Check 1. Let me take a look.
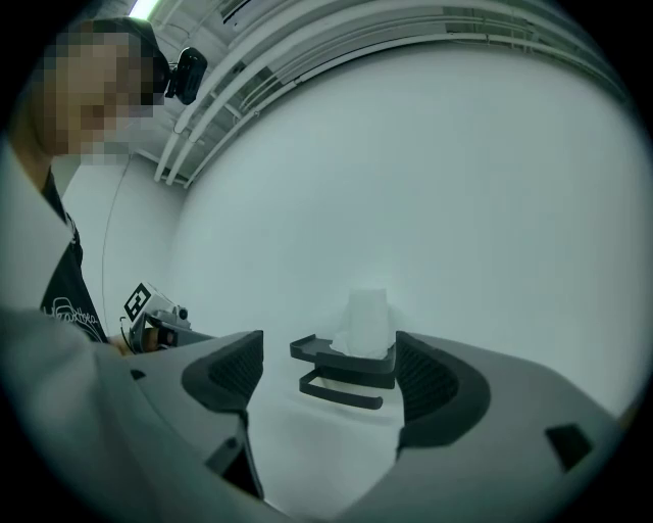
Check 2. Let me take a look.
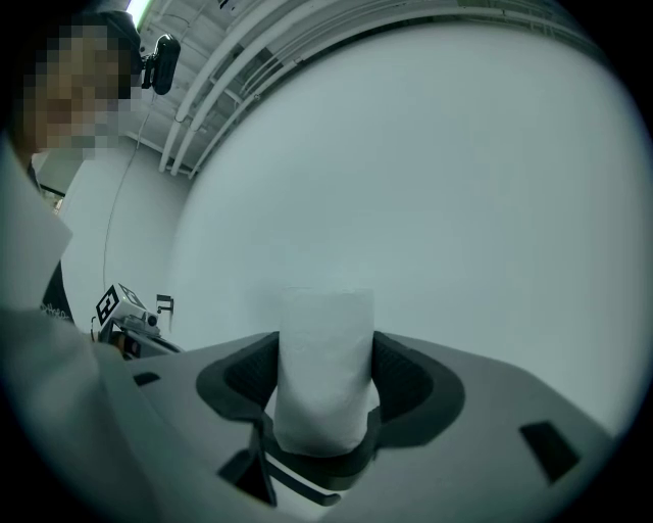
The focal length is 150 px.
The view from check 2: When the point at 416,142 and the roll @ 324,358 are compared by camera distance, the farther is the point at 416,142.
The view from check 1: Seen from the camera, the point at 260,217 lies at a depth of 51.2 cm.
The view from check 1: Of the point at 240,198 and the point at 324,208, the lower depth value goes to the point at 324,208.
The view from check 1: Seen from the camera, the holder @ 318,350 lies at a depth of 22.2 cm.
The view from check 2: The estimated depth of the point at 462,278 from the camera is 10.6 cm.
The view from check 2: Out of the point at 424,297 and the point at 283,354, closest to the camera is the point at 283,354.
